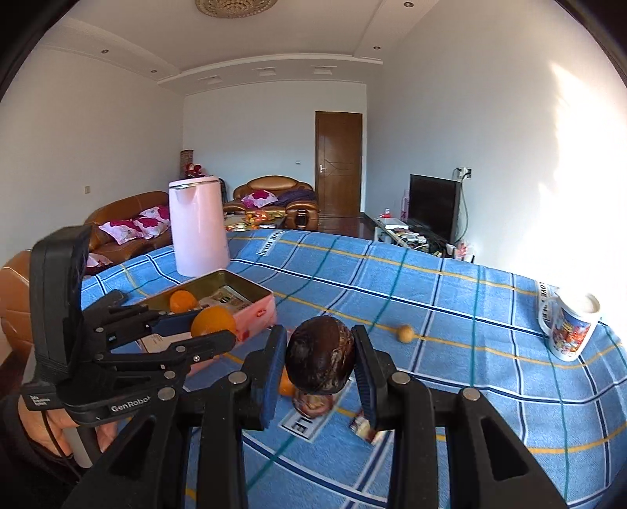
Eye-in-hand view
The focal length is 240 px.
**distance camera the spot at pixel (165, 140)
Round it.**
Approx. 10 feet.

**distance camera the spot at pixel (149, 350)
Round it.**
Approx. 1 foot.

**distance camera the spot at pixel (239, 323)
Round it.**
Approx. 1 foot.

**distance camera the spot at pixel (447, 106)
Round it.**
Approx. 5 feet.

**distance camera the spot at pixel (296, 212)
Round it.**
Approx. 11 feet.

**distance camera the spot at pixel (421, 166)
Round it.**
Approx. 7 feet.

